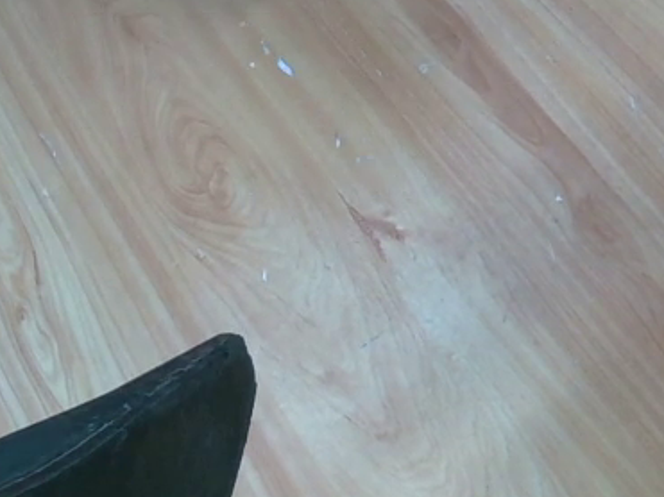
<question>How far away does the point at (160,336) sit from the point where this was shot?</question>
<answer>I'd say 29.2 cm.</answer>
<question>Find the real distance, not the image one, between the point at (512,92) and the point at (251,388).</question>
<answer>The distance is about 15.1 cm.</answer>
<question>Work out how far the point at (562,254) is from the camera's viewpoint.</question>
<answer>24.1 cm, roughly.</answer>
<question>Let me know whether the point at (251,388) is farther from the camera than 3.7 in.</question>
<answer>Yes</answer>
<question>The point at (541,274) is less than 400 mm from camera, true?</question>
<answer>Yes</answer>
